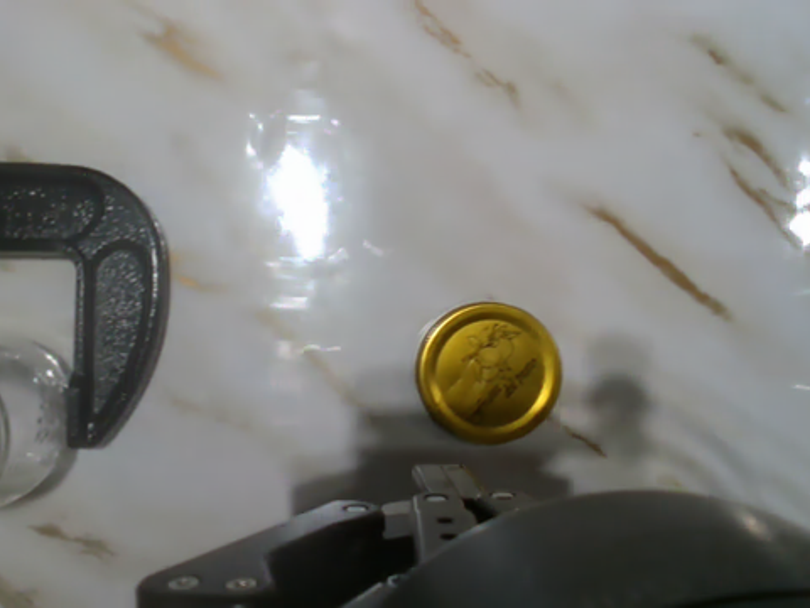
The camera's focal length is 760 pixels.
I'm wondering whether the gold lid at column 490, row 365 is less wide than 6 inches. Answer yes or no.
yes
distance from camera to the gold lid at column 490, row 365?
14.8 inches
